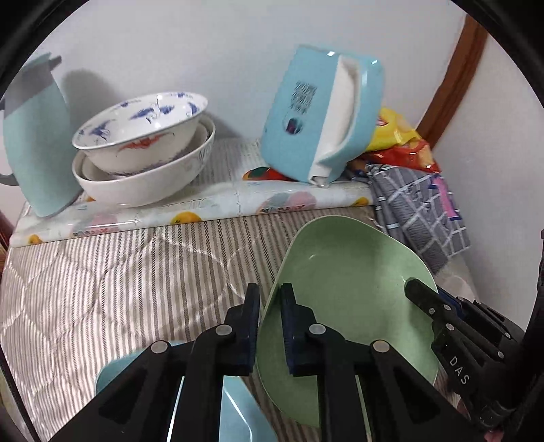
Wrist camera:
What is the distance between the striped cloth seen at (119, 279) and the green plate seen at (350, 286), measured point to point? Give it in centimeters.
approximately 23.0 centimeters
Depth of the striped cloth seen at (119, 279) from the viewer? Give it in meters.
approximately 0.182 meters
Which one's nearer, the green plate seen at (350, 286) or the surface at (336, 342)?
the surface at (336, 342)
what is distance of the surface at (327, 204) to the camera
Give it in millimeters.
approximately 280 millimeters
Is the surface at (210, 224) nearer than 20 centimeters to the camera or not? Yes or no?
no
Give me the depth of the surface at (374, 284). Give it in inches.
approximately 6.4 inches
